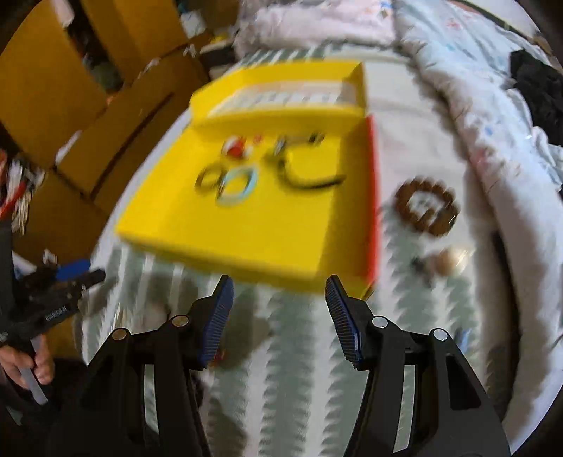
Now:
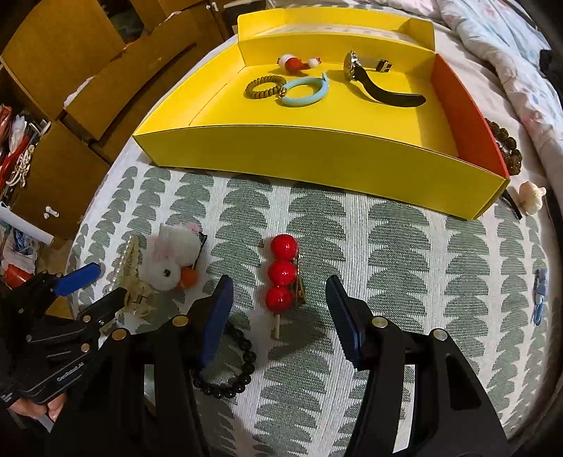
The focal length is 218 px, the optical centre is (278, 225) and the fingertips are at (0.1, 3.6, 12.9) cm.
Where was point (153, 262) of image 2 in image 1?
[137, 328]
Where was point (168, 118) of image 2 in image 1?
[138, 216]
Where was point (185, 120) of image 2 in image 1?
[152, 211]
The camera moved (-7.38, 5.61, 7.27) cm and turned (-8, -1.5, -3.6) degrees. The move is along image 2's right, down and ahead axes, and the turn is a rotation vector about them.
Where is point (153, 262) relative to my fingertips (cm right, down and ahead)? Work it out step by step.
In image 1: (137, 328)
Lens distortion: too large to triangulate
Depth by eye ≈ 13.9 cm
Right of the camera ≈ -9.1 cm
Down from the camera ≈ 2.6 cm
Offset = (right, down, depth) − fingertips = (-9.1, 2.6, 13.9) − (0.1, 3.6, 12.9) = (-9.2, -1.0, 1.0) cm
Would closing now pinch that exact spot? no
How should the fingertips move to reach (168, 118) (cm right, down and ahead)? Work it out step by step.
In image 1: (138, 216)
Lens distortion: too large to triangulate
Depth by eye ≈ 21.5 cm
Right of the camera ≈ -13.2 cm
Down from the camera ≈ -12.9 cm
Offset = (right, down, depth) − fingertips = (-13.2, -12.9, 21.5) − (0.1, 3.6, 12.9) = (-13.3, -16.5, 8.6) cm
Would closing now pinch that exact spot? no
